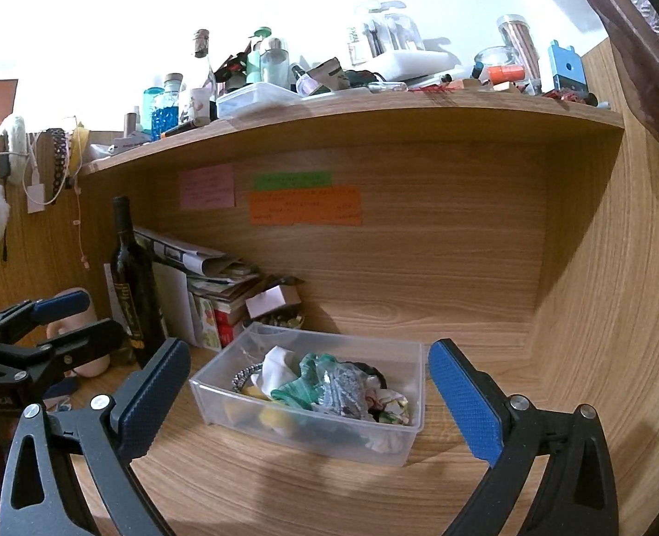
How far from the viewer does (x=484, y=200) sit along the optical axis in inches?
15.25

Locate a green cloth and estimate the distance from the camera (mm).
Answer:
(302,384), 295 mm

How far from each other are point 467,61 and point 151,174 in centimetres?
67.5

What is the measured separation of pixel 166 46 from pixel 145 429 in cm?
79.2

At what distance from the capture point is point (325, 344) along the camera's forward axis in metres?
0.400

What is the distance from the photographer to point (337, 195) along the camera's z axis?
45.3cm

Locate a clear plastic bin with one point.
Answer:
[205, 400]

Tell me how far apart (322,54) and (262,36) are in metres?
0.108

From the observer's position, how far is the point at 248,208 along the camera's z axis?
1.653 ft

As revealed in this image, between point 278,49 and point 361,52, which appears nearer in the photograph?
point 278,49

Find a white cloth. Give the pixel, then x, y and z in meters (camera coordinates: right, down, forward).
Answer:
[277, 367], at (-0.060, 0.116, 0.313)

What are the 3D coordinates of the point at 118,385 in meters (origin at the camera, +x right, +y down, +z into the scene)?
(-0.343, 0.197, 0.344)

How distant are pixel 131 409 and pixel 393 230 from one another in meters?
0.428

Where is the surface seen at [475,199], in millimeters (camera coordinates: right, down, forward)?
(227, -104, 391)

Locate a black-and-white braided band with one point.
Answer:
(242, 377)

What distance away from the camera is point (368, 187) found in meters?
0.435

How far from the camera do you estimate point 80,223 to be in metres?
0.359

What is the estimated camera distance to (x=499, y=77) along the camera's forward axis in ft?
0.599

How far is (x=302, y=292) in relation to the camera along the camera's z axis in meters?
0.520

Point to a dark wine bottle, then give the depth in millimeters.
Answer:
(134,289), 355 millimeters

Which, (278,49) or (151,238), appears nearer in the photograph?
(278,49)

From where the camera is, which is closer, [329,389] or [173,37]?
[329,389]

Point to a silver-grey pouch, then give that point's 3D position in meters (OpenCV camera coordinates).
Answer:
(343,390), at (0.016, 0.124, 0.272)
